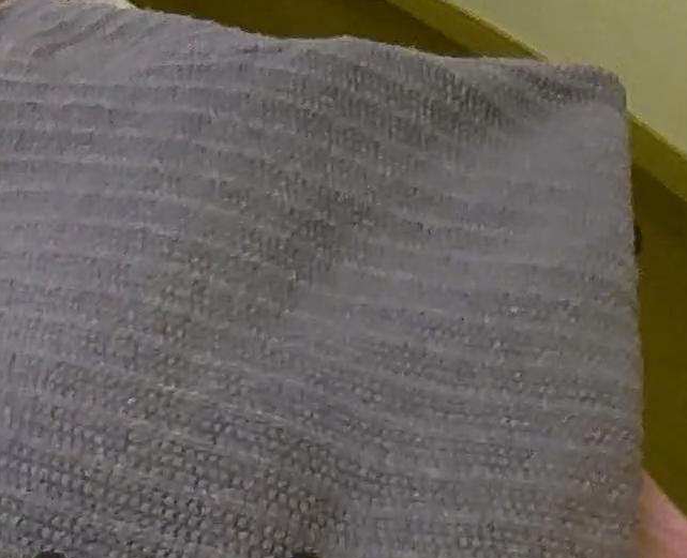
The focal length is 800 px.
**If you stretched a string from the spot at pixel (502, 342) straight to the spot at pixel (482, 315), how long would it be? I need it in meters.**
Looks like 0.009 m.

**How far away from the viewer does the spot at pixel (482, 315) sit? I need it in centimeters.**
I'd estimate 19.1 cm.

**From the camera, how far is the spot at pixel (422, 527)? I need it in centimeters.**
15.5 cm, roughly.

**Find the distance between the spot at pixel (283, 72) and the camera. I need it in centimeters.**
Roughly 23.1 cm from the viewpoint.

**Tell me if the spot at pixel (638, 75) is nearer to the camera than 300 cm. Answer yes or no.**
Yes.

